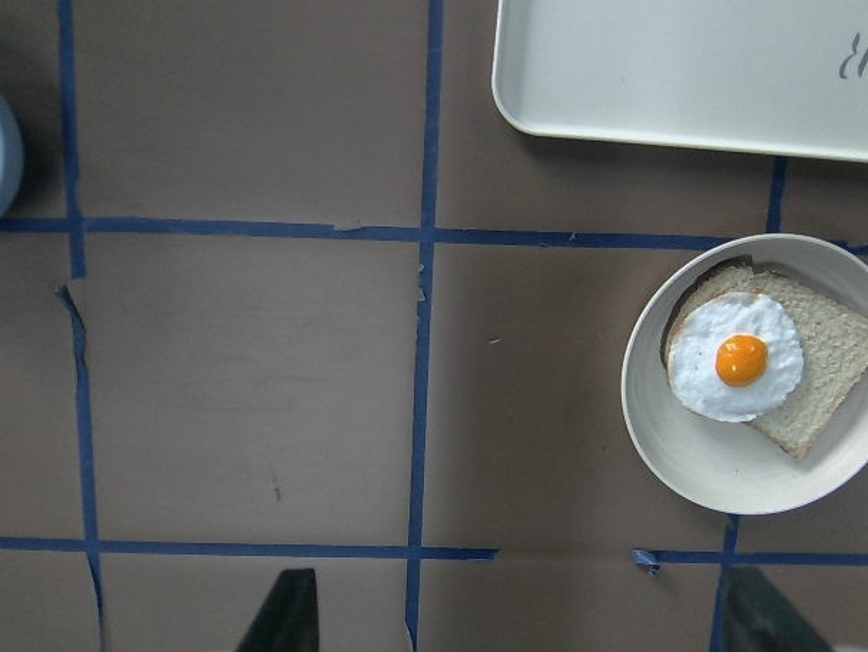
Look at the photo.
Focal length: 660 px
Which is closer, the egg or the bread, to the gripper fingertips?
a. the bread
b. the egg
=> b.
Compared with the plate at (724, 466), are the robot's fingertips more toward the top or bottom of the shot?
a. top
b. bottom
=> b.
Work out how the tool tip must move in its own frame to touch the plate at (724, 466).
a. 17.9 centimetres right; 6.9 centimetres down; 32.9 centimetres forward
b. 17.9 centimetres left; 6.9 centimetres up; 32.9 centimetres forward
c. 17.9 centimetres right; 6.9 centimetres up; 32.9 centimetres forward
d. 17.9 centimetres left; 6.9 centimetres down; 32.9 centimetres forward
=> a.
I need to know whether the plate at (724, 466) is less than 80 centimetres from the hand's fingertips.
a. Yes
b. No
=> a.
